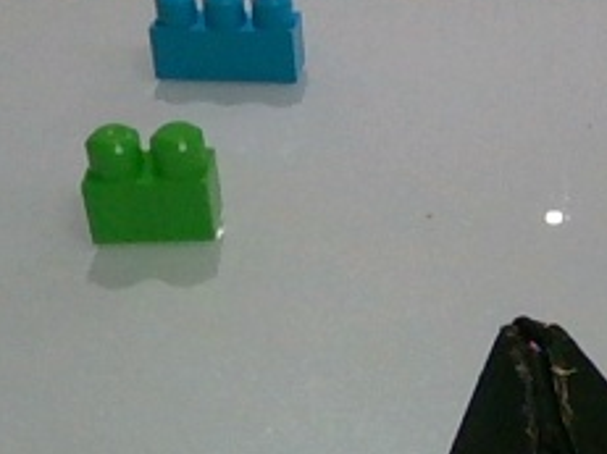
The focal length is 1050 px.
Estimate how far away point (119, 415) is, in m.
0.442
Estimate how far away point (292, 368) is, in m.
0.465
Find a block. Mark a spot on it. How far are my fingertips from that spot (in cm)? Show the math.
Where the fingertips would meet: pixel (500, 322), depth ≈ 10.2 cm
Block: pixel (232, 40), depth ≈ 67.4 cm
Ahead = object depth - fingertip depth = 67.4 - 10.2 = 57.2 cm
Right of the fingertips ≈ -12.2 cm
Down from the fingertips ≈ -6.1 cm
Straight-line distance = sqrt(ahead^2 + right^2 + down^2) = sqrt(57.2^2 + (-12.2)^2 + (-6.1)^2) = 58.8 cm
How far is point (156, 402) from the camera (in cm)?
44.9
